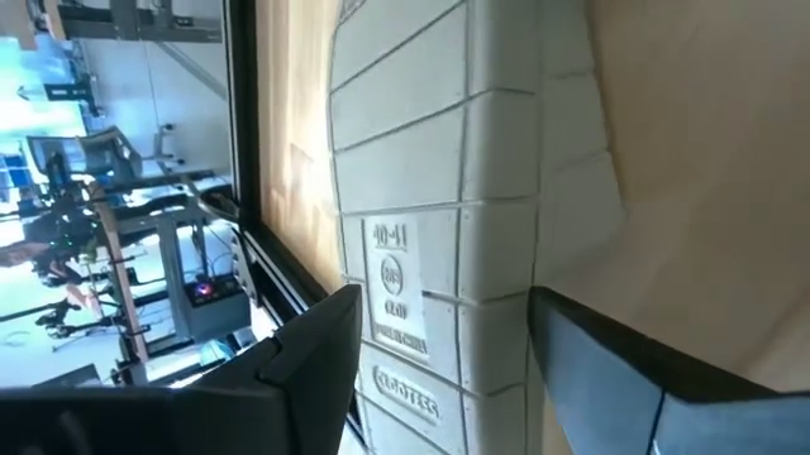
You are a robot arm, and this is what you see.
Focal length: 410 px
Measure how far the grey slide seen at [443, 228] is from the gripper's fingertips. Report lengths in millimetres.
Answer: about 21 millimetres
